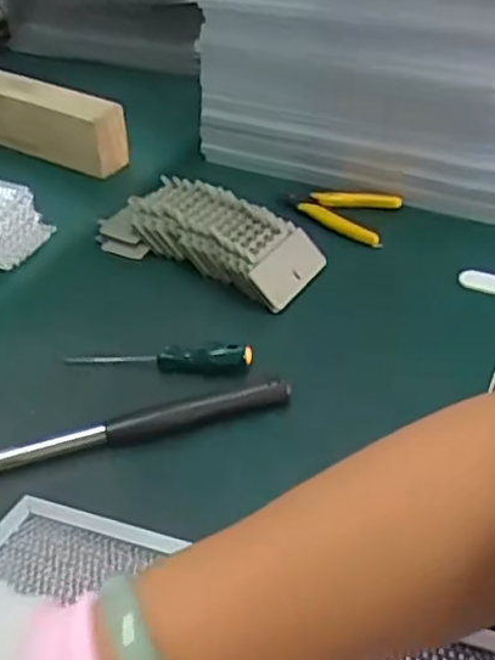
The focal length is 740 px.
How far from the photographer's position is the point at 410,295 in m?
0.649

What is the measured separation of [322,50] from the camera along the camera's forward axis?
0.695m

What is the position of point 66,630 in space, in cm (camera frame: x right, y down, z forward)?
(-7.7, 12.7, 31.1)

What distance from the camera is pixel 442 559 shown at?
0.286 m

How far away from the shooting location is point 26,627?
1.029 feet

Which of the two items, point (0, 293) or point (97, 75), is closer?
point (0, 293)

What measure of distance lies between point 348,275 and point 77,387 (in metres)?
0.258

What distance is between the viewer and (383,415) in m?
0.580

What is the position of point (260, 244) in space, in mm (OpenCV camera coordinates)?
(12, -72, 639)

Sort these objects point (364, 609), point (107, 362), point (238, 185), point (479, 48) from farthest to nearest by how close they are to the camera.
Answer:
point (238, 185), point (479, 48), point (107, 362), point (364, 609)

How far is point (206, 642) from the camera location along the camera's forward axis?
297 mm

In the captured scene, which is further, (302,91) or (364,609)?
(302,91)

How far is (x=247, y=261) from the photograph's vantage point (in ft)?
2.028

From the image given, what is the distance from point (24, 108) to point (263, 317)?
39.3 centimetres

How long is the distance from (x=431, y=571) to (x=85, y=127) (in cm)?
62.8

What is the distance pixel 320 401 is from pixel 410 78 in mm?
322

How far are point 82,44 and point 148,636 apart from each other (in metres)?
1.012

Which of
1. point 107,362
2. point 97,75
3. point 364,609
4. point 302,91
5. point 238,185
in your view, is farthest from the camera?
point 97,75

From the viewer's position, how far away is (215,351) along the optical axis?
55.3 centimetres

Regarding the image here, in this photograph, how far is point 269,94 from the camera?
744 mm

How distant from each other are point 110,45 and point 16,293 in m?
0.591

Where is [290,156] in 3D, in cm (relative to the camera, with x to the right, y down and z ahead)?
(4.4, -17.8, 77.2)
